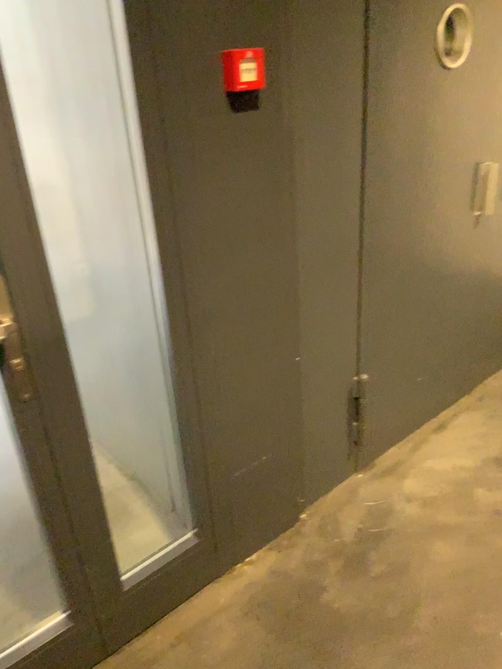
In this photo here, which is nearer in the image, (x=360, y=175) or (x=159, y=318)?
(x=159, y=318)

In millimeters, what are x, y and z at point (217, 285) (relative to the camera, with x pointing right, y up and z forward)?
(-87, 112, 1472)

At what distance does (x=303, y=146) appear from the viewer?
1569 mm

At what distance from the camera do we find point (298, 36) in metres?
1.44

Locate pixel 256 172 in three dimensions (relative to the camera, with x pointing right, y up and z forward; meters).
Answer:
(0.02, 0.41, 1.46)

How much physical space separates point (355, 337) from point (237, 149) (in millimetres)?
890

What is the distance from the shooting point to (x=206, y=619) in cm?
167

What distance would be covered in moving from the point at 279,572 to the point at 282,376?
2.13 feet

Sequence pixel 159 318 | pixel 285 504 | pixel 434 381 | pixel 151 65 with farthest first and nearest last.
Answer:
pixel 434 381, pixel 285 504, pixel 159 318, pixel 151 65

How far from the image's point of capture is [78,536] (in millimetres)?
1398

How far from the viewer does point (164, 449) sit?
1.83 metres

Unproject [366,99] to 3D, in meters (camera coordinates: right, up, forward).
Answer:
(0.35, 0.70, 1.69)

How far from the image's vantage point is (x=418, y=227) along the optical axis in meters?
2.09

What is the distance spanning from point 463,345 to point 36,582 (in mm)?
2049

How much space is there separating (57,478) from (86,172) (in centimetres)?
90

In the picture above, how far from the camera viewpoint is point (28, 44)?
1.72m

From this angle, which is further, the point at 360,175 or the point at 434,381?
the point at 434,381

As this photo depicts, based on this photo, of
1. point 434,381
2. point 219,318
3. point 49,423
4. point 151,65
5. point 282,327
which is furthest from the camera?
point 434,381

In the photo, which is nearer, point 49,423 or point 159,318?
point 49,423

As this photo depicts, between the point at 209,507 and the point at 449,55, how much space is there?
1.72m

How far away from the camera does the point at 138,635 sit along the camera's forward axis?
5.35 ft

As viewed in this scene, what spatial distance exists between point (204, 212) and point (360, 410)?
1153mm

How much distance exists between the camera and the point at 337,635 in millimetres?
1602
